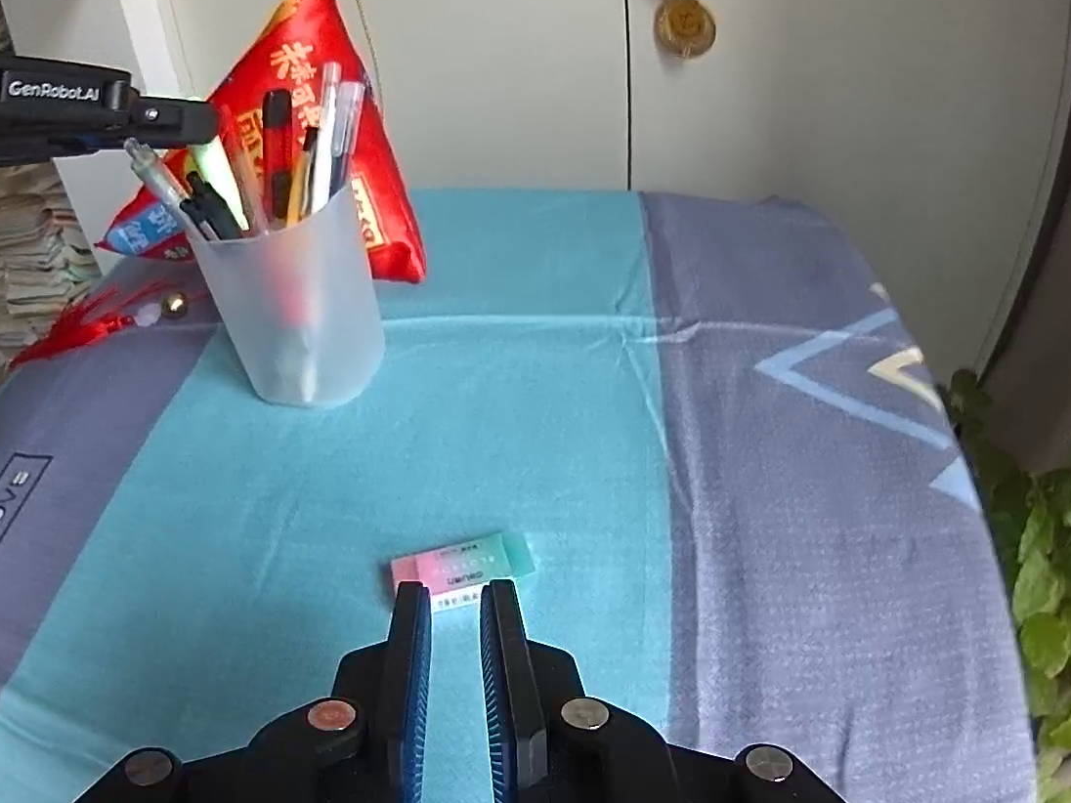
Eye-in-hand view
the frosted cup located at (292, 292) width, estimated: 6.9 centimetres
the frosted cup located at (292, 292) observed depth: 23.7 centimetres
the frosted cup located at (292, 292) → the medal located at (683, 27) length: 48.1 centimetres
